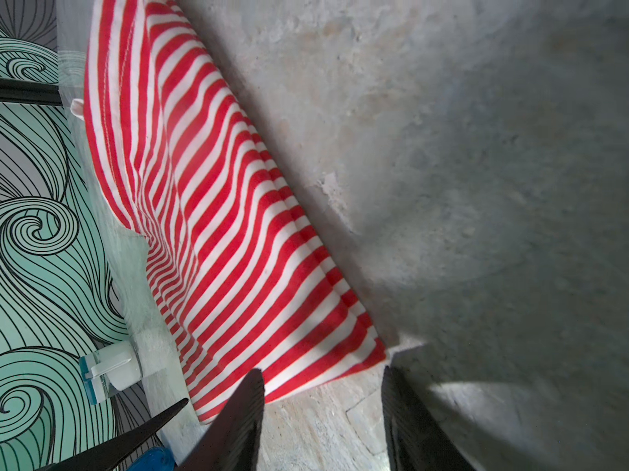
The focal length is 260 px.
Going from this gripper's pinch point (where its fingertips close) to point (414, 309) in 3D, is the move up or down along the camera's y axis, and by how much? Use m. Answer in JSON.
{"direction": "up", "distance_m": 0.027}

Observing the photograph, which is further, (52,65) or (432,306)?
(52,65)

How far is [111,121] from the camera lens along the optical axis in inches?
6.99

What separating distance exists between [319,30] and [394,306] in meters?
0.089

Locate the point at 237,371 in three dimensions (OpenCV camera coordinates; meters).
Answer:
(-0.042, 0.070, 0.147)

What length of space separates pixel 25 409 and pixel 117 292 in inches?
9.09

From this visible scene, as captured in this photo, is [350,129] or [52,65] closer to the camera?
[350,129]

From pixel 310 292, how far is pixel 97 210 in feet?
1.954

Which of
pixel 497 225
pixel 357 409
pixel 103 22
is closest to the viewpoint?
pixel 497 225

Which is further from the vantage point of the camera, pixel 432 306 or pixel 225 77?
pixel 225 77

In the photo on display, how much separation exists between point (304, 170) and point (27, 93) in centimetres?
76.8

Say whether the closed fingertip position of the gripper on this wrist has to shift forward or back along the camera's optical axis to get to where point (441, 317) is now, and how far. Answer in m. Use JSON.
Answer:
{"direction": "back", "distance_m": 0.018}

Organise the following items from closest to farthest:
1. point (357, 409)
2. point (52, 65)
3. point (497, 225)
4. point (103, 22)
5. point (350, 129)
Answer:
1. point (497, 225)
2. point (350, 129)
3. point (357, 409)
4. point (103, 22)
5. point (52, 65)

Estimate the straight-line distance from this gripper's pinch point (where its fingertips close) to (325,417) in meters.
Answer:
0.048

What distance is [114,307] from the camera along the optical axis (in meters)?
0.605

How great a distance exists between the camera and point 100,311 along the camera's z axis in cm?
58.9

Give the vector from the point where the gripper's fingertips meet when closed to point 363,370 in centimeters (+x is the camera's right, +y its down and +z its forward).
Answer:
(1.7, -0.3, 0.2)

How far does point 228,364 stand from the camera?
0.154m

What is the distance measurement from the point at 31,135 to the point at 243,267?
2.386ft

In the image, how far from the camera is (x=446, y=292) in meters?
0.075

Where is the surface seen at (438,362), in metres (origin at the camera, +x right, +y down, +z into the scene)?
(0.038, 0.036, 0.081)

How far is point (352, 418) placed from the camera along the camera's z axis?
0.116 m

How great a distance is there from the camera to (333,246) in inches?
4.00

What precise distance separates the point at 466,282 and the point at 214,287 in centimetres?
12.5

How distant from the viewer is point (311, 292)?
0.330 ft

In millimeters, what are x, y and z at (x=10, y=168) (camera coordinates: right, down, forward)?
(-595, -123, 534)

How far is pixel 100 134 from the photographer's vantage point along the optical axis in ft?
0.614
